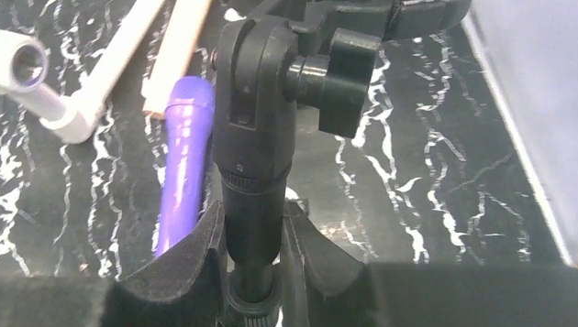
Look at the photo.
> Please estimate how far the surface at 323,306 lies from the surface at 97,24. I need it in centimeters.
Around 48.1 cm.
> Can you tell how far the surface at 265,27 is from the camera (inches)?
Around 3.7 in.
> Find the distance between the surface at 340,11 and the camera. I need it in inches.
Around 4.4 in.
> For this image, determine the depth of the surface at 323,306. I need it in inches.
Around 2.4 in.
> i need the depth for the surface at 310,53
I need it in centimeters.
Around 10.8 cm.
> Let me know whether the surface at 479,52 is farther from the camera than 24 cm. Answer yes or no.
Yes.
